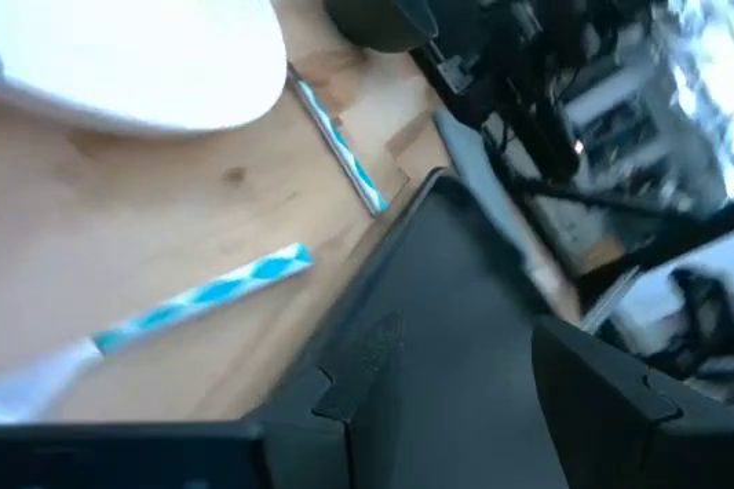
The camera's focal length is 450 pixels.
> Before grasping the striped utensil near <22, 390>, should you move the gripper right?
nope
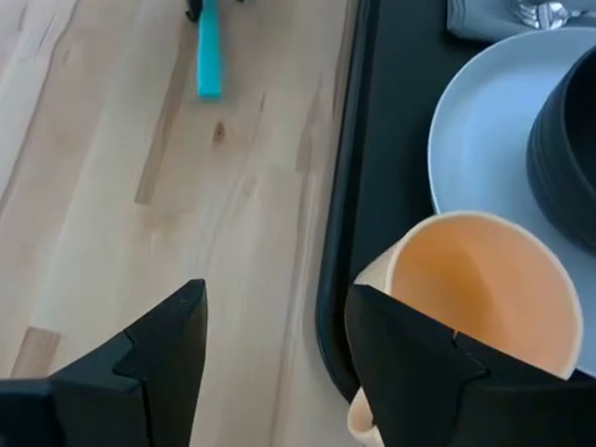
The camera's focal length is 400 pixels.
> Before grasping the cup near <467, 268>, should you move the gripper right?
yep
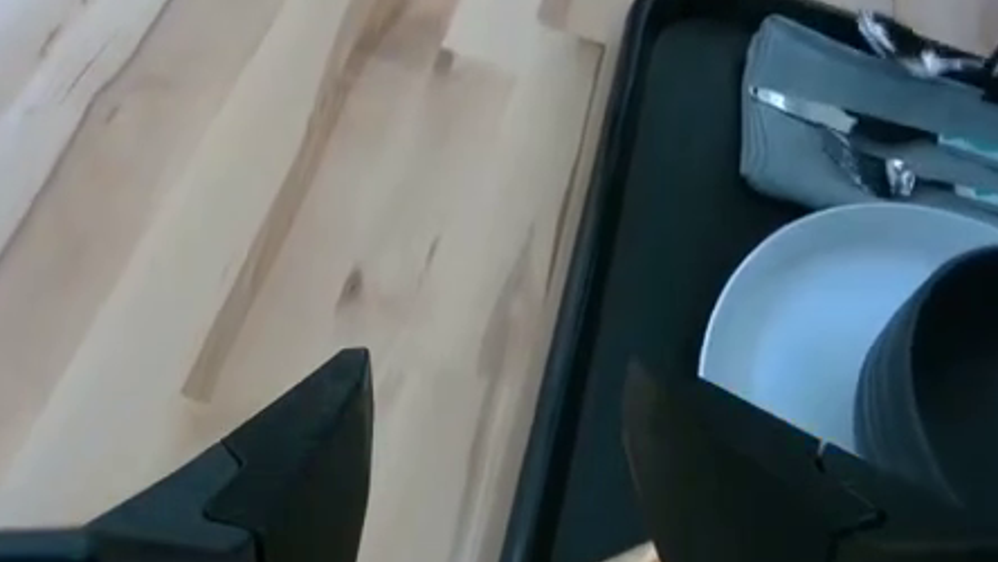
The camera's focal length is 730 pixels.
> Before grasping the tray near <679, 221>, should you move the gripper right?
yep
